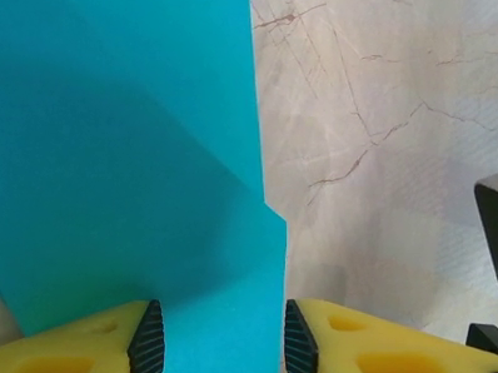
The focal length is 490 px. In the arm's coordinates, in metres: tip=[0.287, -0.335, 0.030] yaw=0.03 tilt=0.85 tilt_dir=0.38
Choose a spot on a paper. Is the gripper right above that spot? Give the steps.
Paper: pixel (81, 195)
Spot straight below the gripper: (190, 307)
Error right in the picture ~ -0.021 m
Error up in the picture ~ 0.029 m
Picture right, in the arm's axes = (cos(yaw), sin(yaw)) = (cos(0.03), sin(0.03)) = (1.000, 0.030)
Picture up, in the arm's axes = (-sin(yaw), cos(yaw)) = (-0.030, 1.000)
Move = error right * picture right + error up * picture up = -0.021 * (1.000, 0.030) + 0.029 * (-0.030, 1.000) = (-0.022, 0.028) m
Goal = tip + move = (0.287, -0.335) + (-0.022, 0.028) = (0.265, -0.307) m
Length of the move = sqrt((-0.022)**2 + 0.028**2) = 0.036 m
Lined up (within 0.02 m)? 0.036 >= 0.02, so no
